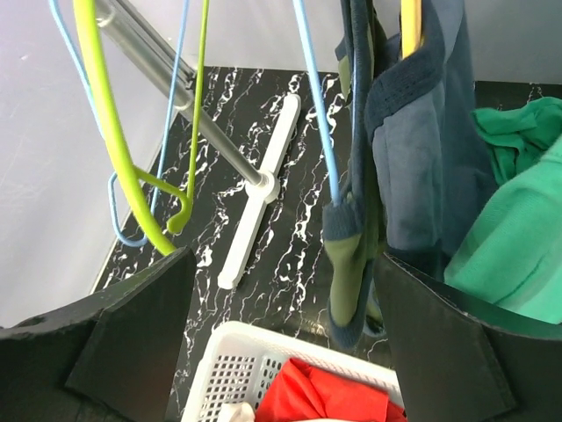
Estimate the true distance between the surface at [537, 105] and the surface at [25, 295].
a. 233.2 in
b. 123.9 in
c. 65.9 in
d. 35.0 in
d
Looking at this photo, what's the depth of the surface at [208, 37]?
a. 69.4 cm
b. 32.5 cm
a
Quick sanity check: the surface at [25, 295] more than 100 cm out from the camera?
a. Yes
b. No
b
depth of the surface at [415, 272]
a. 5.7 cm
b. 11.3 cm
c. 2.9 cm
b
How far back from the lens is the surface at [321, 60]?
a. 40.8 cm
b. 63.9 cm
b
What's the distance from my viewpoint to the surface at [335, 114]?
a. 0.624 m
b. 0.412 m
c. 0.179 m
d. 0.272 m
a
